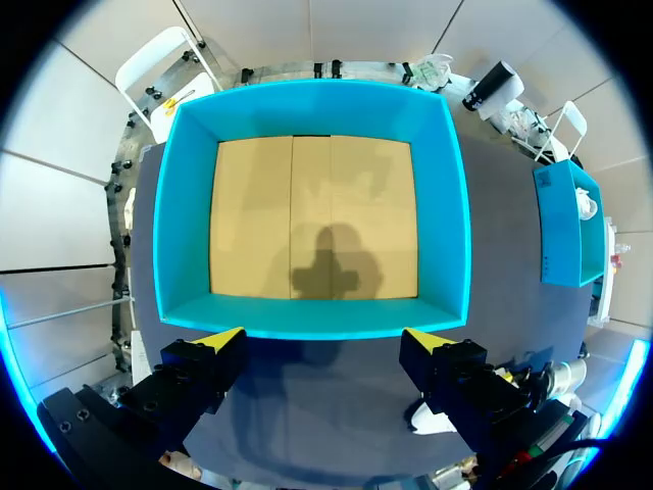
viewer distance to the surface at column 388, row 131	31.1 cm
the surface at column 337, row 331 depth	20.7 cm
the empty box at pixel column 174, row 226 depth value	23.8 cm
